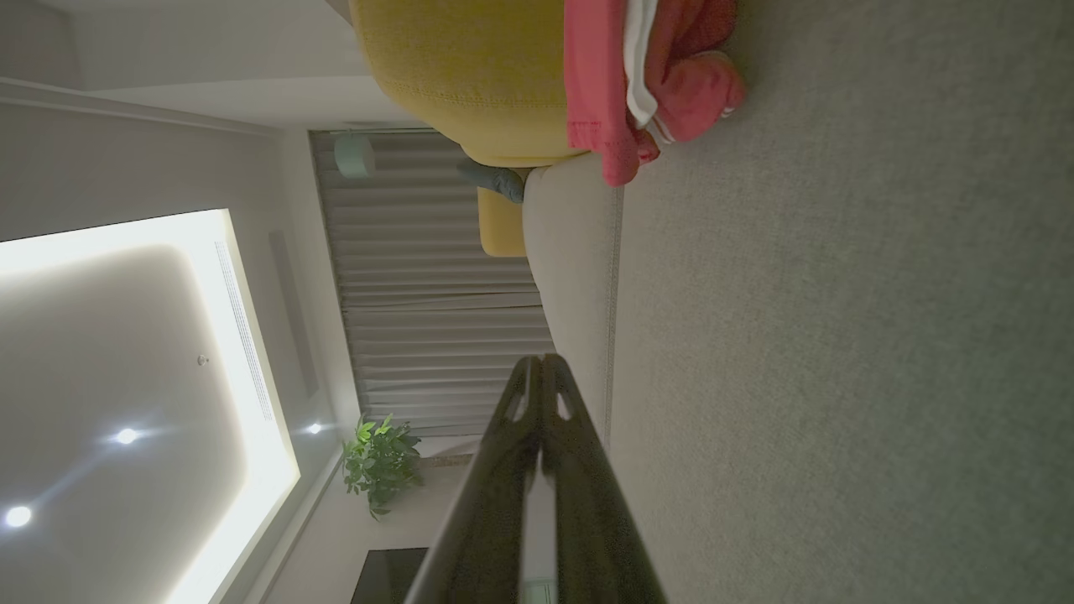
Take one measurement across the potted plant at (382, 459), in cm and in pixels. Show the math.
Physical span ≈ 74.0 cm
Edges: (348, 489), (411, 435)
Span in the image = √((411 − 348)² + (489 − 435)²) = 83 px
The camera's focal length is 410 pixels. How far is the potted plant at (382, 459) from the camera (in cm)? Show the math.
Distance from the camera = focal length × physical span / span in the image = 410 × 74.0 / 83 = 365.5 cm
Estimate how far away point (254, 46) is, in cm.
156.4
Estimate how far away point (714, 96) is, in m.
0.169
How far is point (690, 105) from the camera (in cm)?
17.5
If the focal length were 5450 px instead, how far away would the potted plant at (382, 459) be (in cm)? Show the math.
Distance from the camera = focal length × physical span / span in the image = 5450 × 74.0 / 83 = 4859.0 cm
